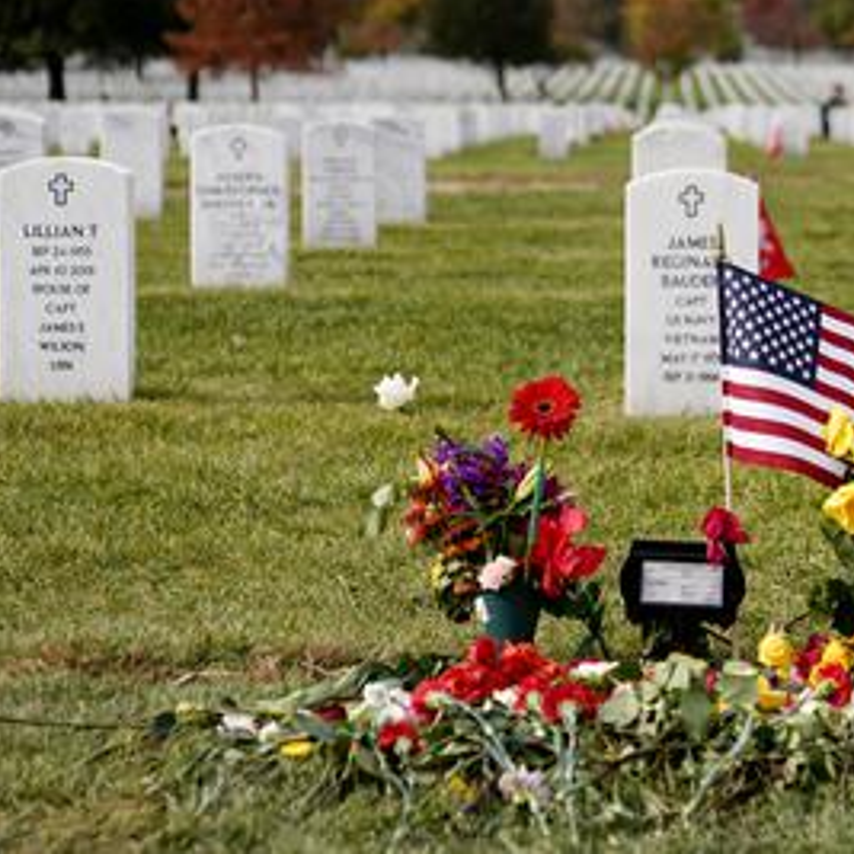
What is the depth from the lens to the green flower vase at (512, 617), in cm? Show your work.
Edge pixels: (477, 614), (541, 614)
Real size across the line of sight: about 19.1 cm
Size in pixels = 541 - 477 = 64 px
Focal length: about 2210 px
Depth = focal length * real size / size in pixels = 2210 * 19.1 / 64 = 659.5 cm
